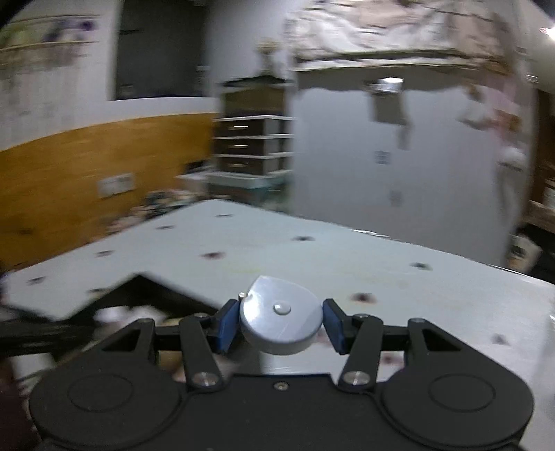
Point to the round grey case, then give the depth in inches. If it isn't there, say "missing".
column 280, row 323, 4.4 in
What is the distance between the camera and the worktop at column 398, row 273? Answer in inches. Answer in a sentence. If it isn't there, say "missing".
It's 16.6 in away.
